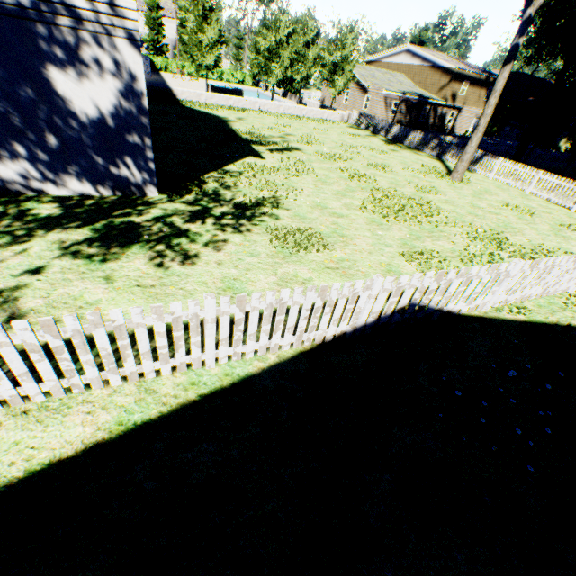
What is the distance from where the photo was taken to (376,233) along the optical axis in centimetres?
887

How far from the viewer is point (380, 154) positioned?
1955cm

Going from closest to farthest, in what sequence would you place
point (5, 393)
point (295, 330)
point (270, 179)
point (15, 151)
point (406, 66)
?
1. point (5, 393)
2. point (295, 330)
3. point (15, 151)
4. point (270, 179)
5. point (406, 66)

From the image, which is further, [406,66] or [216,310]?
[406,66]

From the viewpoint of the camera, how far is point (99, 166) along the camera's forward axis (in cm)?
754

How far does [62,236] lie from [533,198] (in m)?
21.6

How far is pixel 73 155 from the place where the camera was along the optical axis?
23.7 feet

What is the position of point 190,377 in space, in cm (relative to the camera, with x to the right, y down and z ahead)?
(-134, 123, 396)

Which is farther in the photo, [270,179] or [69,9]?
[270,179]

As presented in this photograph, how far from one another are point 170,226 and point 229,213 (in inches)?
70.7

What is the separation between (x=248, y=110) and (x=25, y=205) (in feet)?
80.4

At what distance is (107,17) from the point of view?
603 cm

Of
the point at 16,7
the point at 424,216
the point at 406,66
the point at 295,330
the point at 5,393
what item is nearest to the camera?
the point at 5,393

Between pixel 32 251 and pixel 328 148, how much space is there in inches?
664

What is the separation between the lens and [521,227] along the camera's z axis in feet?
38.3

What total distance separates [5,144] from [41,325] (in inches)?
265

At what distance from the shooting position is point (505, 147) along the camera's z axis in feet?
86.5

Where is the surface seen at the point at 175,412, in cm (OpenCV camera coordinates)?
(-139, 154, 355)

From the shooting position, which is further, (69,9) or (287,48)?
(287,48)

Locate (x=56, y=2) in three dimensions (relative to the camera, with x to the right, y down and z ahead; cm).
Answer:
(-456, -562, 566)

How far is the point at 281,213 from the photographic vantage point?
892cm

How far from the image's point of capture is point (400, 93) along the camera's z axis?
113ft

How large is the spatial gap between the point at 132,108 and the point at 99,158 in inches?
61.1
